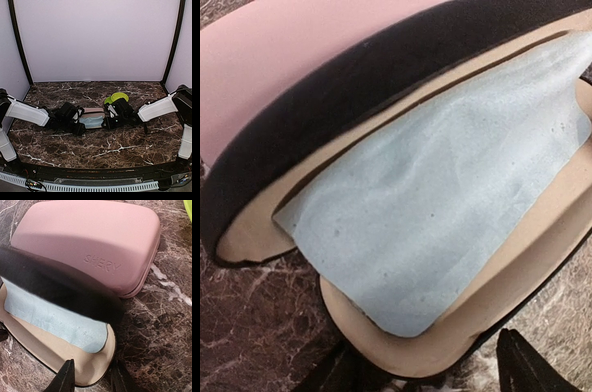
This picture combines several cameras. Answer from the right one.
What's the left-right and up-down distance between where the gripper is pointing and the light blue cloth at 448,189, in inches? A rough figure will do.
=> 0 inches to the right, 2 inches up
